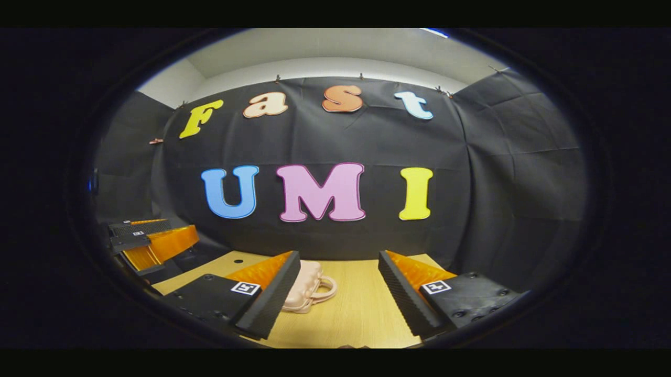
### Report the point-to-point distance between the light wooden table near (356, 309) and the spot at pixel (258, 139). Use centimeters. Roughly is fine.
about 88 centimeters

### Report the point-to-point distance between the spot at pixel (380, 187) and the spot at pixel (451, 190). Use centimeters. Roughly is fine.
about 42 centimeters

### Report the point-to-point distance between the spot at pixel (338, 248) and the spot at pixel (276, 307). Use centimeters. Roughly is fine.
about 67 centimeters

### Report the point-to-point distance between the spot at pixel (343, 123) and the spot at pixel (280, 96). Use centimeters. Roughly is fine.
about 39 centimeters

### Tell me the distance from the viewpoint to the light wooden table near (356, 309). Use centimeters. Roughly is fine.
about 37 centimeters

